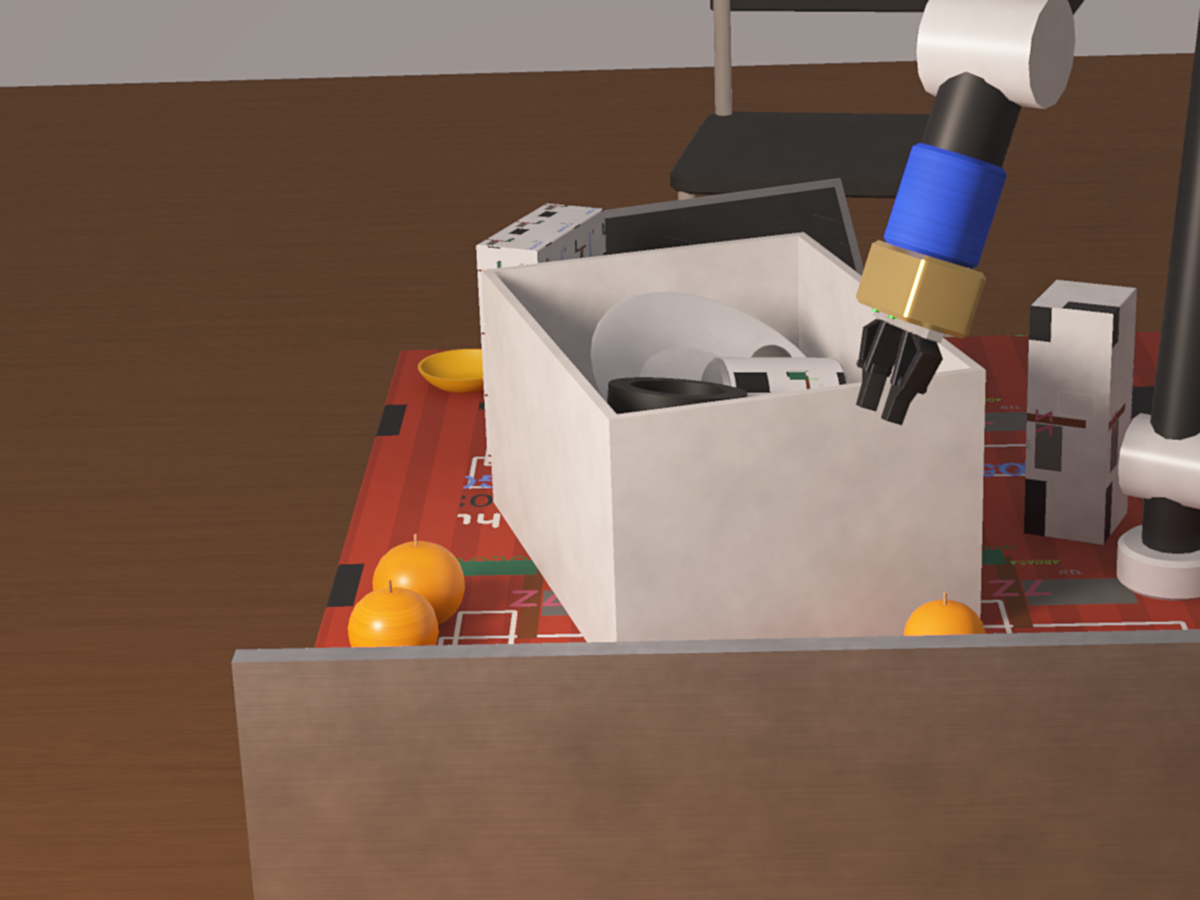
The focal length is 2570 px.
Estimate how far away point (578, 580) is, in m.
2.047
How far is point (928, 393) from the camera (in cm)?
195.5
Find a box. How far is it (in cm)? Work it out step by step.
Location: (1078, 409)
Endpoints: (1073, 540), (1084, 283)
Span in pixels = sqrt((1084 - 1073)^2 + (540 - 283)^2) = 257 px
Real span: about 22.0 cm
Distance from the camera = focal length * real span / span in pixels = 2570 * 22.0 / 257 = 220.0 cm
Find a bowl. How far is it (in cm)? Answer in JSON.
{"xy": [455, 370], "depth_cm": 264.6}
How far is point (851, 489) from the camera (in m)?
1.965
